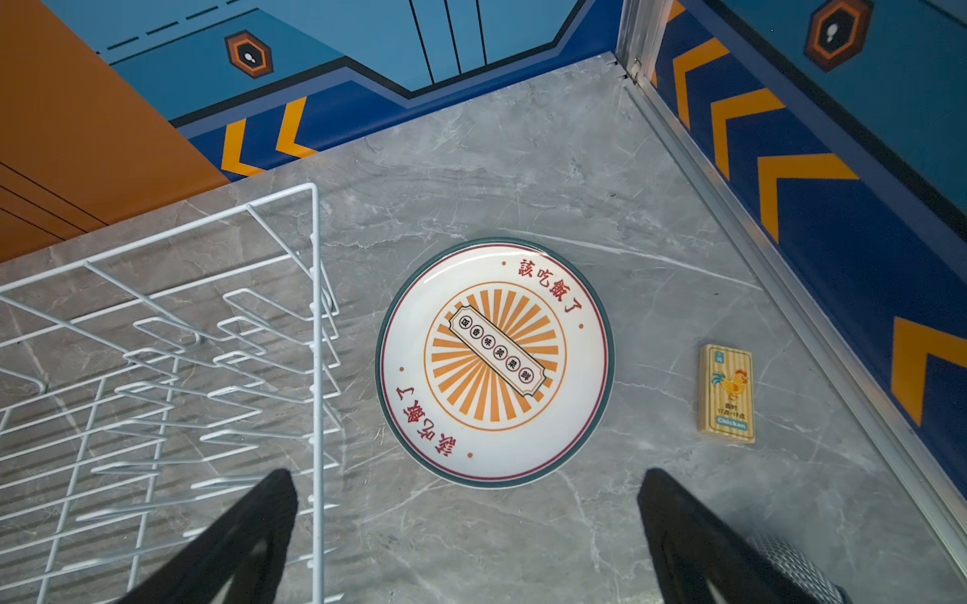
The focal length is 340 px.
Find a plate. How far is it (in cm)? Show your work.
Position in the image: (495, 351)
Endpoints: (494, 238), (494, 487)
Size in pixels = 487 - 238 = 249 px
Physical size ≈ 17.8 cm
Depth = focal length × physical size / size in pixels = 340 × 17.8 / 249 = 24.3 cm
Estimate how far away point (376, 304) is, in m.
0.339
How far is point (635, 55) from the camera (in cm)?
43.6
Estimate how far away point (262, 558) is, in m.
0.079
